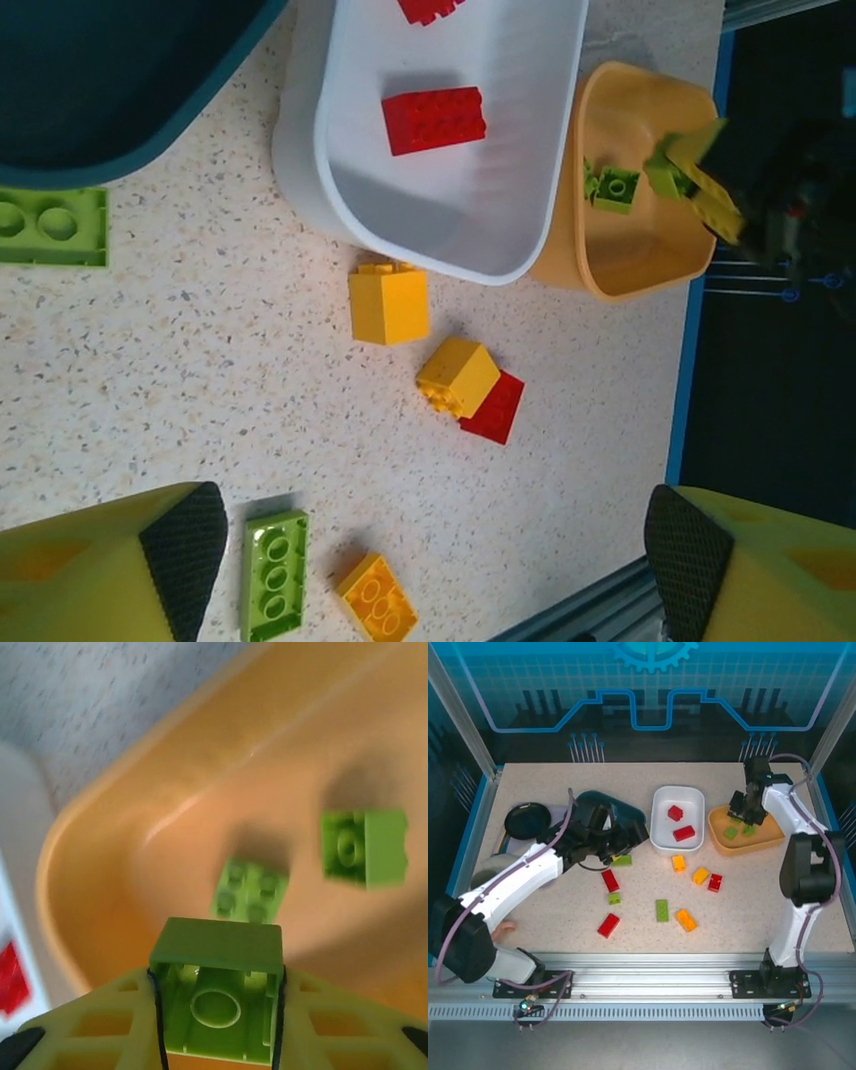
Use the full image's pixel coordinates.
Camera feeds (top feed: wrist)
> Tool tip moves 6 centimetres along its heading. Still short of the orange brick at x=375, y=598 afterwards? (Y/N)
Y
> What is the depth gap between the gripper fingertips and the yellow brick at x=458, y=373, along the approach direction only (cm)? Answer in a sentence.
Measured along the approach axis, the fingertips are short of the yellow brick at x=458, y=373 by 20.4 centimetres.
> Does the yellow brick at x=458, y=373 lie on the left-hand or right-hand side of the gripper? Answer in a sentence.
The yellow brick at x=458, y=373 is positioned to the gripper's right.
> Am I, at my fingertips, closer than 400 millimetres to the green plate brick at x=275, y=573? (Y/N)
Y
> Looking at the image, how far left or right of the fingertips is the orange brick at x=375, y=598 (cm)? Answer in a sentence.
I need to move sideways to line up with the orange brick at x=375, y=598, and the move is 3.5 centimetres to the left.
